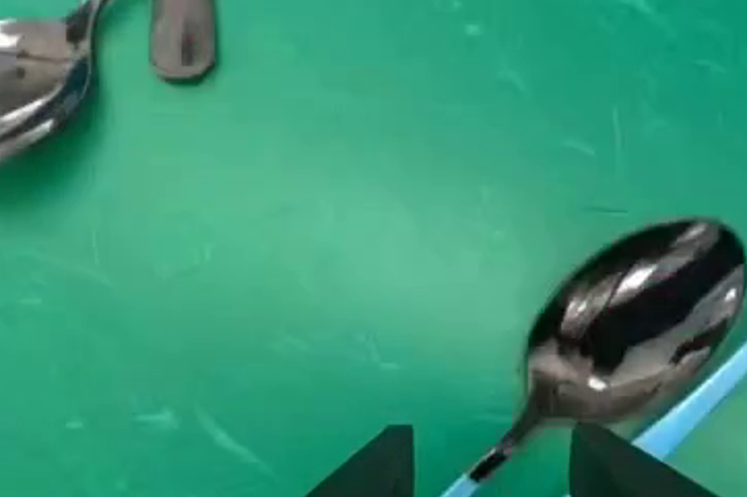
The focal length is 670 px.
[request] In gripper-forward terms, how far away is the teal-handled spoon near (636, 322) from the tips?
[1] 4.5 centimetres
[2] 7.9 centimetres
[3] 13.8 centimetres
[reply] 1
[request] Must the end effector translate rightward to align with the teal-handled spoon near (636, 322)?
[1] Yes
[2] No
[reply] 1
